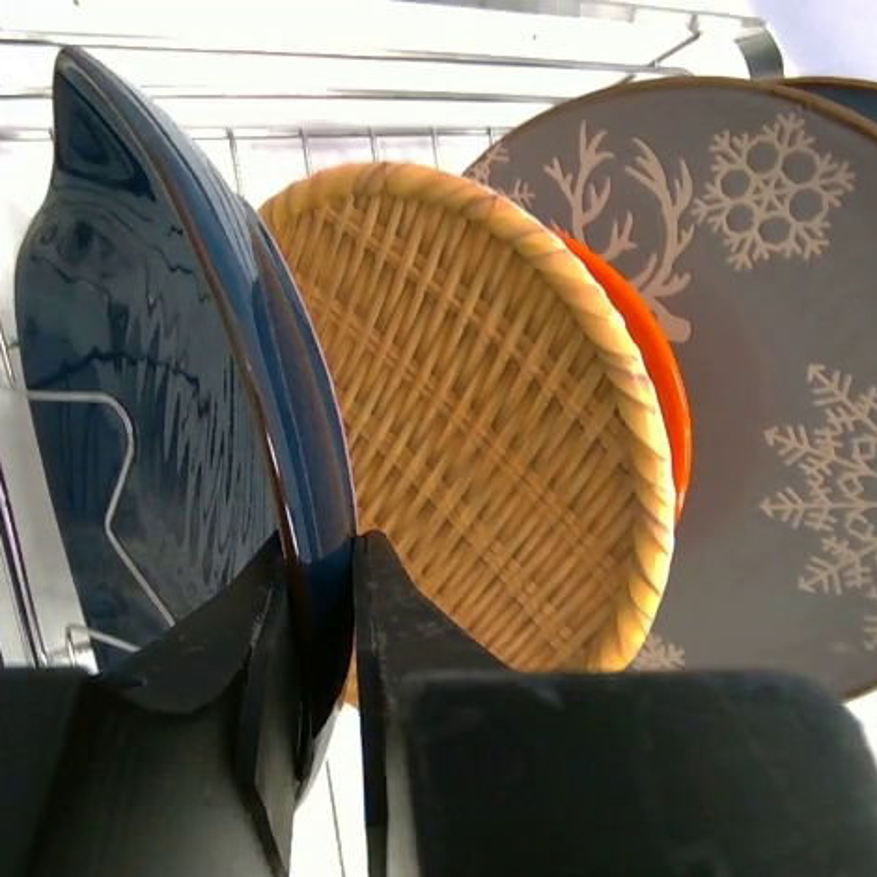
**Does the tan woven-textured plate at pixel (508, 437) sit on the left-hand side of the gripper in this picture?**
No

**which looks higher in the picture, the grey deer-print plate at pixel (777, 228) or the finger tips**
The grey deer-print plate at pixel (777, 228)

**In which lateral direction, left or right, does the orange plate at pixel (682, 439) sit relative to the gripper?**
right

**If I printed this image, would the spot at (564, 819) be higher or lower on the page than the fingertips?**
Lower

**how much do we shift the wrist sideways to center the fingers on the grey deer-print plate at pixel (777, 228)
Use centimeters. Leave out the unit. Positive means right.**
12.5

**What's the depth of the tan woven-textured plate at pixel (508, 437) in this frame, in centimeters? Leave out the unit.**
19.2

